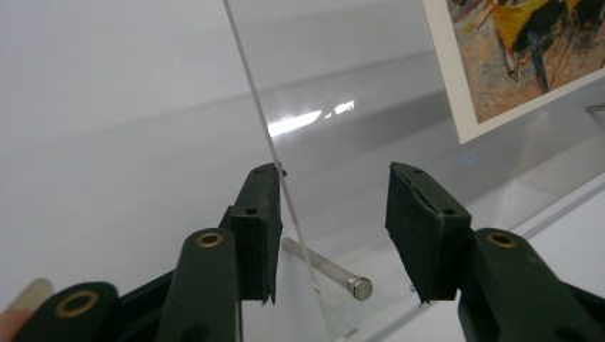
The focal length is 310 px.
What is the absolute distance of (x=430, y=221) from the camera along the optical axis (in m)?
0.077

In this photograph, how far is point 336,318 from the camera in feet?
0.483

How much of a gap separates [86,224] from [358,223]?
14.7cm

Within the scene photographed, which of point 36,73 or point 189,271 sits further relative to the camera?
point 36,73

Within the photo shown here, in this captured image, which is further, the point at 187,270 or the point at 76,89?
the point at 76,89

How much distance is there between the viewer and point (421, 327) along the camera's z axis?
0.154m

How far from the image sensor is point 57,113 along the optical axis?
196 millimetres

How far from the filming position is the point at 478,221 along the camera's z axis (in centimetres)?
21.1

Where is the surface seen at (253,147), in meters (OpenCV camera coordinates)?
(-0.032, -0.016, 0.202)

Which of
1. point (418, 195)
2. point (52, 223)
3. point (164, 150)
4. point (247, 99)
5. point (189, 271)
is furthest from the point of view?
point (247, 99)

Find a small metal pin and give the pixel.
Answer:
(324, 271)

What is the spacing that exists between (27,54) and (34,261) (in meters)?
0.164

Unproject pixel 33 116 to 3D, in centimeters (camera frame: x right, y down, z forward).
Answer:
(-16.9, -3.5, 19.2)

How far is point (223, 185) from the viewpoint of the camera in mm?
183

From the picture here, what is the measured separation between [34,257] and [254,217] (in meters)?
0.140

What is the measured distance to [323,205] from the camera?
184 mm

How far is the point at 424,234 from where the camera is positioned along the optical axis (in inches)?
3.15

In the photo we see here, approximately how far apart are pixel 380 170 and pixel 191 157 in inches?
4.78
